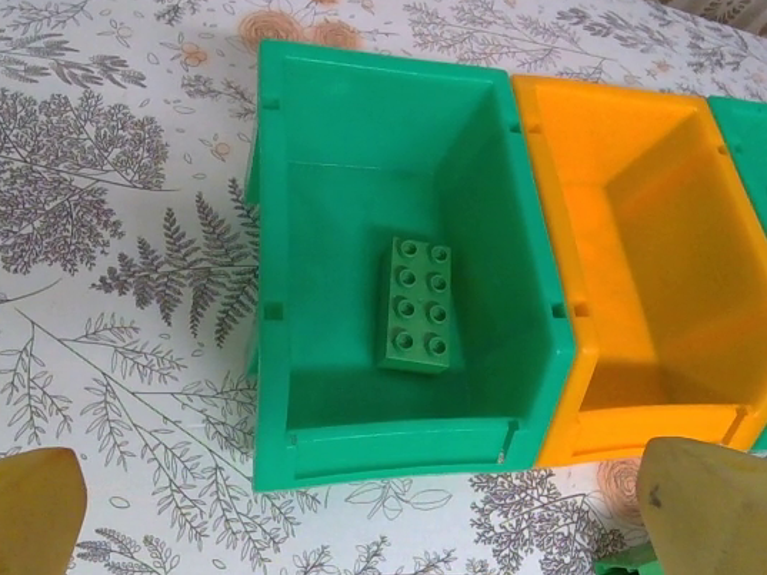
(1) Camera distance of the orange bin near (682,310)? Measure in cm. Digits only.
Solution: 30.4
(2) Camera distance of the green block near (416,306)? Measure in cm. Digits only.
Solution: 26.7
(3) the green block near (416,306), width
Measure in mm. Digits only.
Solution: 34
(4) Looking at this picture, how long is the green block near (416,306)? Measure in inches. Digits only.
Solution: 2.5
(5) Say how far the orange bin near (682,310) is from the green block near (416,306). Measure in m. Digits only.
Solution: 0.155
